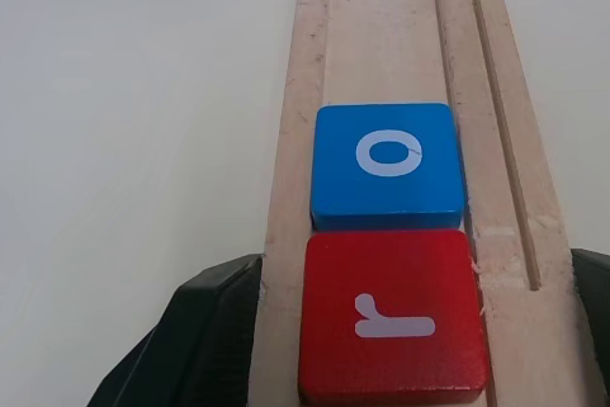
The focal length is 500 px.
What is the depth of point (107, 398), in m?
0.063
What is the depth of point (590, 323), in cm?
9.3
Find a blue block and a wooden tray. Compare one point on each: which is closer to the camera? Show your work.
Blue block: pixel (388, 173), depth: about 10.8 cm
Wooden tray: pixel (402, 18), depth: about 15.0 cm
Depths: 10.8 < 15.0
Closer to the camera: blue block
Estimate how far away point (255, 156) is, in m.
0.132
